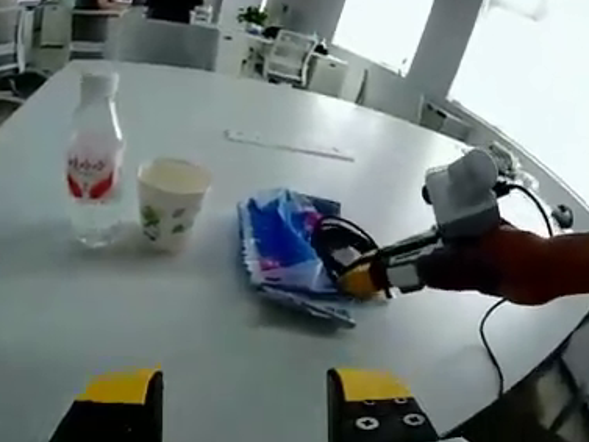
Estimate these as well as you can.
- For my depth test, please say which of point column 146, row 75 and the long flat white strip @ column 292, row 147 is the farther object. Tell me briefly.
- Probably point column 146, row 75.
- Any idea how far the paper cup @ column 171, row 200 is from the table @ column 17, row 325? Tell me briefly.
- Just about 17.8 cm.
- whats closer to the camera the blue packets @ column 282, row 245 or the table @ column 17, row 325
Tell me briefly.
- That's the table.
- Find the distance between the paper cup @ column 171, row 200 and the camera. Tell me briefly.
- Looks like 27.9 cm.
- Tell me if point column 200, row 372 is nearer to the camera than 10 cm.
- No
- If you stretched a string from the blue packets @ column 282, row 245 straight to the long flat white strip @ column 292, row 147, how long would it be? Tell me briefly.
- Around 37.5 cm, point to point.
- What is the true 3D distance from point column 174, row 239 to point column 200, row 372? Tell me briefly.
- roughly 13.8 cm
